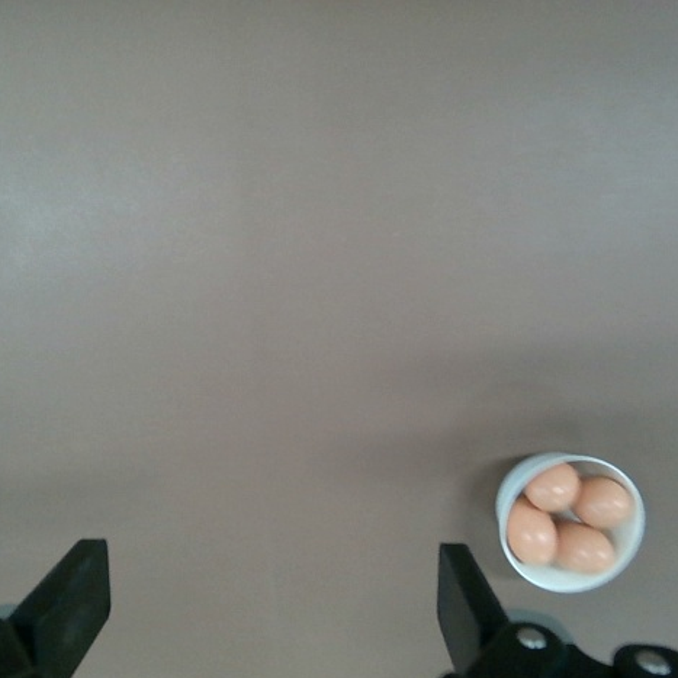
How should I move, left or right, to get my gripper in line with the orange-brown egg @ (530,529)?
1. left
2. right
2
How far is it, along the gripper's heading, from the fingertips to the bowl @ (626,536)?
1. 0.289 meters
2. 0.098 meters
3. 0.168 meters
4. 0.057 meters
1
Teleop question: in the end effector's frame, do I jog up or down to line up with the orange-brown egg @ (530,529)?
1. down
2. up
1
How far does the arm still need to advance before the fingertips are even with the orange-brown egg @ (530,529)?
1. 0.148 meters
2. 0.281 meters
2
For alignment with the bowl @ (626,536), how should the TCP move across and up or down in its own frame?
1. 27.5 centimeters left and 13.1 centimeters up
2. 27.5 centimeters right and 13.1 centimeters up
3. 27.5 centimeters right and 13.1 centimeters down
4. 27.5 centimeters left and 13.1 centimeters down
3
